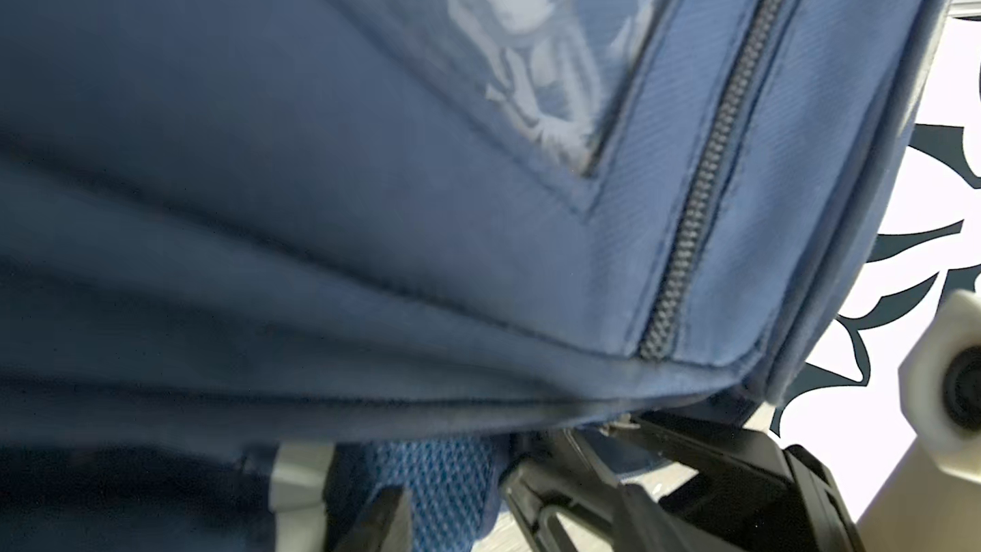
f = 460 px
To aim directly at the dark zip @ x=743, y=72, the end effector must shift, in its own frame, up.
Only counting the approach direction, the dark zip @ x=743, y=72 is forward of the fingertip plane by 34 mm.
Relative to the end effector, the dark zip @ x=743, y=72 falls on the right.
